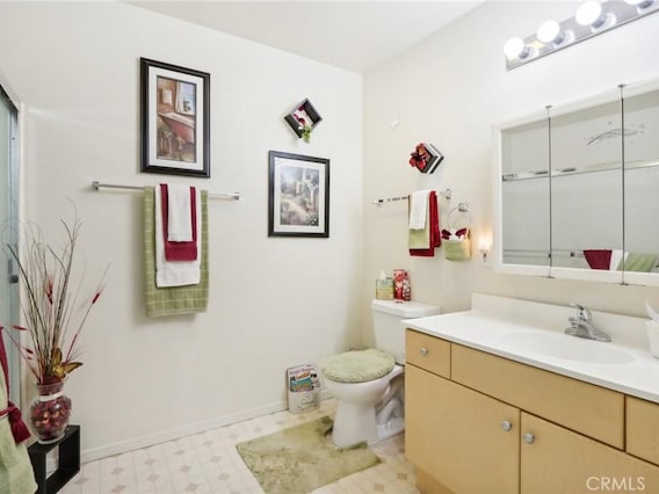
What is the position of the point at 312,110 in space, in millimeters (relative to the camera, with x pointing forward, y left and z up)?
(2466, 121, 972)

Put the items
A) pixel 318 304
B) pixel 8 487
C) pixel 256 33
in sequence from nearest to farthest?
pixel 8 487
pixel 256 33
pixel 318 304

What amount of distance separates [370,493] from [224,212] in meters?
1.71

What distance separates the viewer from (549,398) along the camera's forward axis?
3.56 feet

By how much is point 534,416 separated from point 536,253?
0.76 metres

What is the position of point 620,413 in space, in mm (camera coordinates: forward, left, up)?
(927, -774, -443)

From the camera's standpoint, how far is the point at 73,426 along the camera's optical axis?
173 cm

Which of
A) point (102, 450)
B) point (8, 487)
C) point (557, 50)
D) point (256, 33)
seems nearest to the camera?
point (8, 487)

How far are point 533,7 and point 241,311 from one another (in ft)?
7.48

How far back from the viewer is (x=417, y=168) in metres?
2.24

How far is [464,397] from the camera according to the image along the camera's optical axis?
1.35 metres

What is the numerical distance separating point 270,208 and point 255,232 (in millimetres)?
195

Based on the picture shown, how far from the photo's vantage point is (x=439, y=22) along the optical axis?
2.06 meters

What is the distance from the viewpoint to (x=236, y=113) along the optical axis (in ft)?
7.32

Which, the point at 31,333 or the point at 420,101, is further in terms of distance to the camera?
the point at 420,101

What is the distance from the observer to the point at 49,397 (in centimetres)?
156

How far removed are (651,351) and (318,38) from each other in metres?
2.31

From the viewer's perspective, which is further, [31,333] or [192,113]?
[192,113]

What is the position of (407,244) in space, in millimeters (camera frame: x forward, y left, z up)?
(2310, -521, 20)

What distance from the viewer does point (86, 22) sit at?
1.81 meters

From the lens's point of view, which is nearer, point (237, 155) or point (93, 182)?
point (93, 182)

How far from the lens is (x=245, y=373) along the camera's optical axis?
2280mm

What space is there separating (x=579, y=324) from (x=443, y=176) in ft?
3.46
